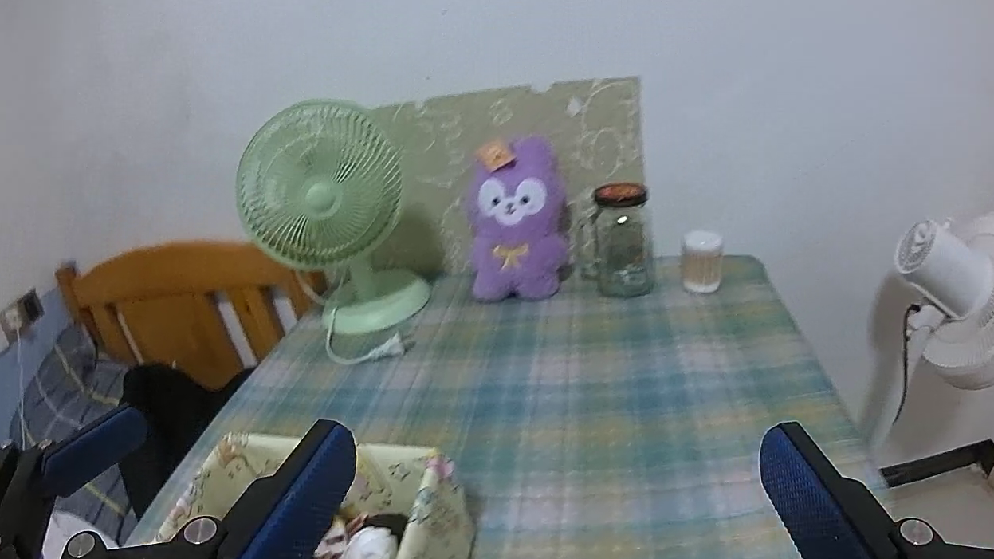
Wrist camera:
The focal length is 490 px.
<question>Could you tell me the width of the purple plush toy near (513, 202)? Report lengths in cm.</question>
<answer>Roughly 12.8 centimetres.</answer>
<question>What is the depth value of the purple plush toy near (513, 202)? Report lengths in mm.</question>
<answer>Roughly 670 millimetres.</answer>
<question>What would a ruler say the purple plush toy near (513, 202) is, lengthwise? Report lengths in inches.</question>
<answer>I'd guess 8.9 inches.</answer>
